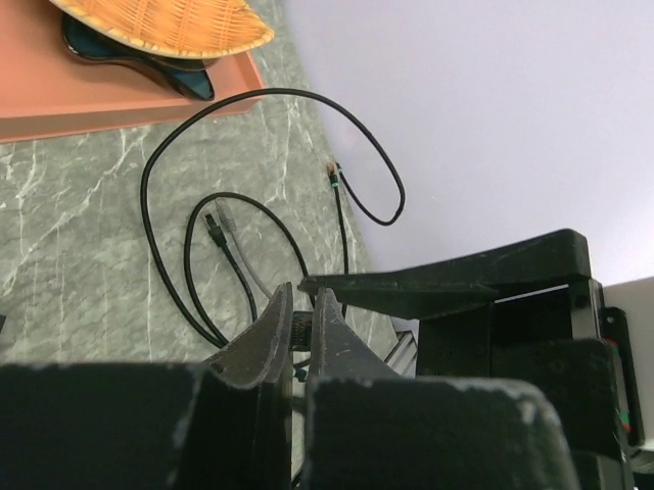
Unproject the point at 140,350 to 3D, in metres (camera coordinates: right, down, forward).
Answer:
(-0.166, 0.092, 0.356)

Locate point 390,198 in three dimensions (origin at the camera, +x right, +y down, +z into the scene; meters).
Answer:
(0.121, -0.091, 0.743)

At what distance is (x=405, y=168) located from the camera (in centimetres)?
71.4

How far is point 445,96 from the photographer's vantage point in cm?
64.9

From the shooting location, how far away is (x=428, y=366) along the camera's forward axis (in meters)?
0.206

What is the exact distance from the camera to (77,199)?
1.127ft

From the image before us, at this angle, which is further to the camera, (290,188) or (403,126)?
(403,126)

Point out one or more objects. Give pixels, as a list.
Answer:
- plug [297, 329]

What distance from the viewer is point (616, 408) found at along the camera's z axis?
0.434 feet

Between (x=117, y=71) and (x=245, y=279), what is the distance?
251 millimetres

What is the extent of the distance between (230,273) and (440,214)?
40.6 centimetres

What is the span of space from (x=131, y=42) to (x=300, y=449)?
1.189ft

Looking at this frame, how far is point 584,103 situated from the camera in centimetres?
56.2

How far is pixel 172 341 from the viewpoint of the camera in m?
0.384

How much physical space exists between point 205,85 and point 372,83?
367 millimetres

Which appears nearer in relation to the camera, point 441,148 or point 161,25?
point 161,25

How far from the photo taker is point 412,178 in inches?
28.05
